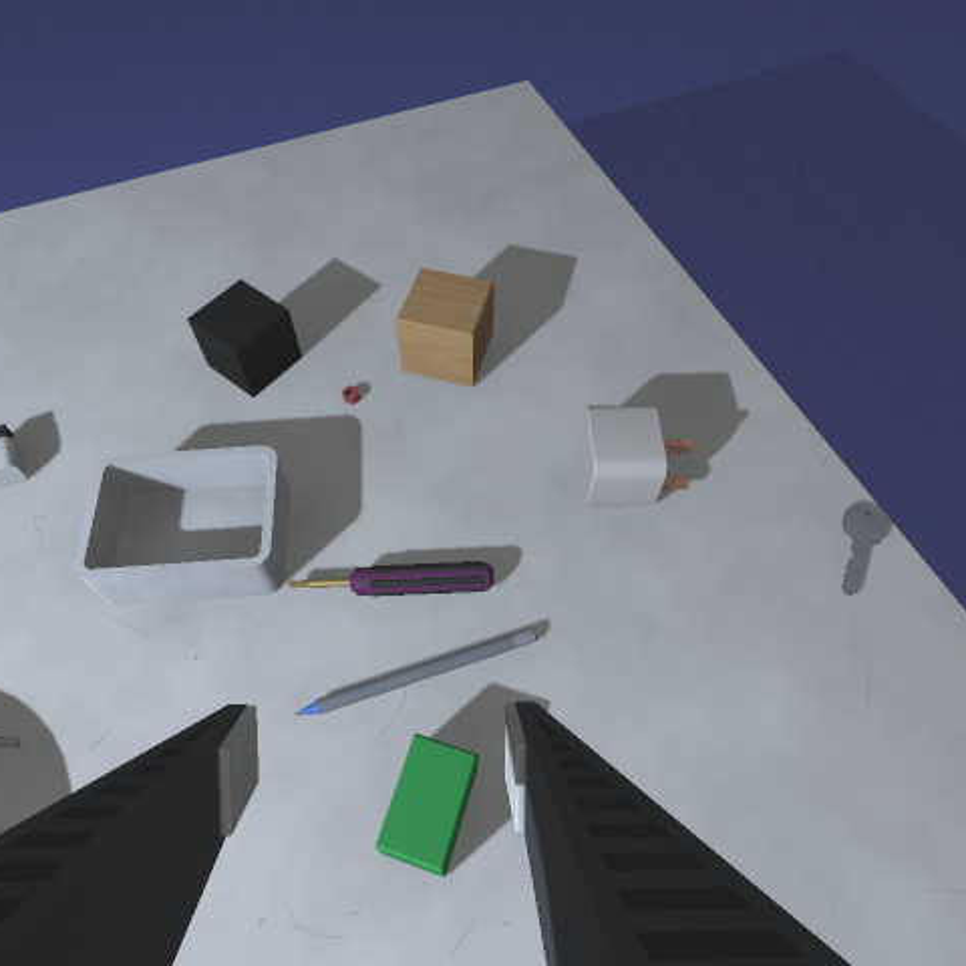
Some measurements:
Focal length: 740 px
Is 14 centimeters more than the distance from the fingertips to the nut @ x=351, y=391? No.
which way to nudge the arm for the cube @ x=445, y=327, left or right Right.
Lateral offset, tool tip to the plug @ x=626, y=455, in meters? 0.101 meters to the right.
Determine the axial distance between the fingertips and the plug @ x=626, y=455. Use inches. Approximately 9.4 inches.
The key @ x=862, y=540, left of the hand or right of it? Right.
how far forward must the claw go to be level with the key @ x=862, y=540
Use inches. Approximately 9.7 inches.
